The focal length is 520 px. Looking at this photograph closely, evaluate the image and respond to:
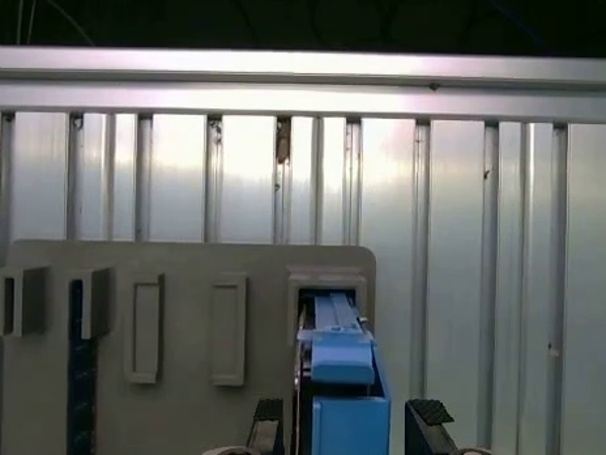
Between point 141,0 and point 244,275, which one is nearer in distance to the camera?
point 244,275

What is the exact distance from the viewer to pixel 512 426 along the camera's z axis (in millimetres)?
295

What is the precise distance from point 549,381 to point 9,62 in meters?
0.362

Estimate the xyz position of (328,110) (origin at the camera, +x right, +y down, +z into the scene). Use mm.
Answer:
(15, -67, 296)

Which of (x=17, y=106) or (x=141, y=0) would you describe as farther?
(x=141, y=0)

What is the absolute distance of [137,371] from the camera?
28.0cm

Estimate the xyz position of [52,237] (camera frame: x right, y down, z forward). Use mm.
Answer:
(-143, 6, 298)

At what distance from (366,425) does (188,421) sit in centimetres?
17.8

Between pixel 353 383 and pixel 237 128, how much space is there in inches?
7.44

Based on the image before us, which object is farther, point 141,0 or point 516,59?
point 141,0

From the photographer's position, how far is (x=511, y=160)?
295 millimetres

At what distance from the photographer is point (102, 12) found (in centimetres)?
112.2

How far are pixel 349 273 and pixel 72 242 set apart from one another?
0.509 ft

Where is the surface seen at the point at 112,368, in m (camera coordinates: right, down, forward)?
(-0.105, 0.078, 0.289)

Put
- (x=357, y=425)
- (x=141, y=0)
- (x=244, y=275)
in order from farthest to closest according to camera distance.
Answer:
(x=141, y=0)
(x=244, y=275)
(x=357, y=425)

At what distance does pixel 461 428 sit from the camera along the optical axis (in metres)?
0.295

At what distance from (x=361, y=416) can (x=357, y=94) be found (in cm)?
20.3

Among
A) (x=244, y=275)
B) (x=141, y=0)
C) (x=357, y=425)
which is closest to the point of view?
(x=357, y=425)

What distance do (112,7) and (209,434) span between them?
1086mm

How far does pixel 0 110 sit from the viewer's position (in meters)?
0.299

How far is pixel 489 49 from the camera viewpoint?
3.600 ft

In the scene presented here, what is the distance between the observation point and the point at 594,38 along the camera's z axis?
1096 mm

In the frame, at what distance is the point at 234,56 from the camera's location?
29.5cm
